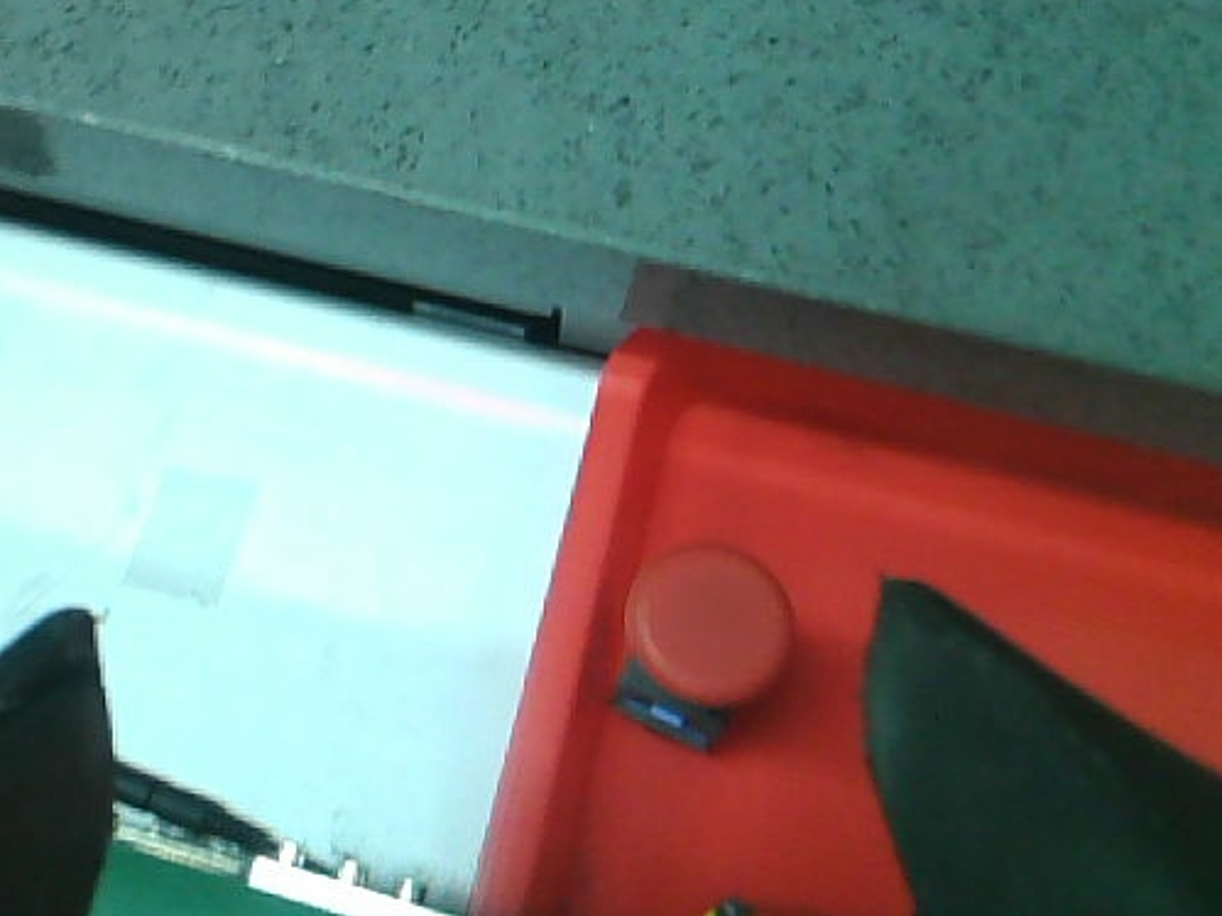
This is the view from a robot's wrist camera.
**width of the red button at <711, 620>? (Unit: cm) Tell me briefly.**
Just about 3.8 centimeters.

**How far is the red button at <711, 620> located from the red tray at <1113, 557>? (Unit: cm) Tell me briefly.**
~15.4 centimeters

**In this picture, how far from the camera is the red button at <711, 620>? (Unit: cm) Tell me briefly.**
Its depth is about 28.0 centimeters.

**How far back from the lens is the red tray at <1113, 557>? (Unit: cm) Tell me briefly.**
Looks like 35.8 centimeters.

